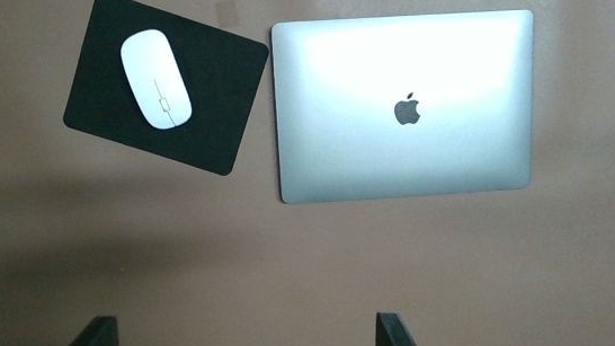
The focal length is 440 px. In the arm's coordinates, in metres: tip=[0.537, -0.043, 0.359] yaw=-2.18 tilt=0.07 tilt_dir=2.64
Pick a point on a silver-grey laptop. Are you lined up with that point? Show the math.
Silver-grey laptop: at (398, 106)
Going straight down, the gripper lands at: (266, 162)
Error right in the image ≈ 0.155 m
Error up in the image ≈ 0.064 m
Image right, in the arm's axes = (cos(yaw), sin(yaw)) = (cos(-2.18), sin(-2.18)) = (-0.572, -0.820)
Image up, in the arm's axes = (-sin(yaw), cos(yaw)) = (0.820, -0.572)
Move = error right × image right + error up × image up = 0.155 × (-0.572, -0.820) + 0.064 × (0.820, -0.572) = (-0.036, -0.164) m
Target = tip + move = (0.537, -0.043) + (-0.036, -0.164) = (0.501, -0.207) m
Distance to move = √((-0.036)² + (-0.164)²) = 0.168 m
Lined up (within 0.02 m)? 0.168 ≥ 0.02, so no
